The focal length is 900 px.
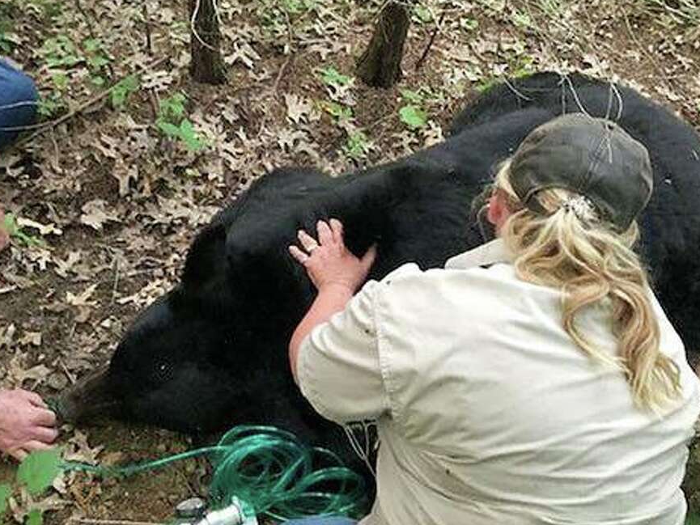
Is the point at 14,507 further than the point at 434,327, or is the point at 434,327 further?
the point at 14,507

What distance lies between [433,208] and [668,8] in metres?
1.60

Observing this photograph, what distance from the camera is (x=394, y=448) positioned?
7.05 feet

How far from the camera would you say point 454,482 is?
6.42 ft

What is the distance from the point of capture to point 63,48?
458 cm

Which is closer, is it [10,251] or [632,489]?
[632,489]

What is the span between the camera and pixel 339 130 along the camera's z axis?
15.4ft

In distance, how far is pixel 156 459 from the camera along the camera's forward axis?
3.38 m

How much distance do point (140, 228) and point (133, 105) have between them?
709 millimetres

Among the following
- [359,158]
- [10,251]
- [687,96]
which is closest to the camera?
[10,251]

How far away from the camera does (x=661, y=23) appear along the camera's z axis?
5891 mm

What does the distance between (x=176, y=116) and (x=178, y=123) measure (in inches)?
1.6

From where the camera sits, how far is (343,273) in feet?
9.90

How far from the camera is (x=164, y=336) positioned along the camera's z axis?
3.24 meters

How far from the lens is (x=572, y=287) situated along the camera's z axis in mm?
1899

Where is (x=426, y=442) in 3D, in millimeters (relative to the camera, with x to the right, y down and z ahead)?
(166, 394, 1958)

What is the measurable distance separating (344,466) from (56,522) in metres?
1.06

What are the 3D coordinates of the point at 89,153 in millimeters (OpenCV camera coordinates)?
(-1249, -524, 4251)

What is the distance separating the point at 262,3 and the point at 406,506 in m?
3.57

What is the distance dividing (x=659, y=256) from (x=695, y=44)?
290cm

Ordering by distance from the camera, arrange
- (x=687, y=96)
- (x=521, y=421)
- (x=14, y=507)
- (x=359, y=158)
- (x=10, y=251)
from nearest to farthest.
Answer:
1. (x=521, y=421)
2. (x=14, y=507)
3. (x=10, y=251)
4. (x=359, y=158)
5. (x=687, y=96)

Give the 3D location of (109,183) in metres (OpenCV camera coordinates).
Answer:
(-1.13, -0.37, 4.18)

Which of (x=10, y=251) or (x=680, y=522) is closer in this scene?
(x=680, y=522)
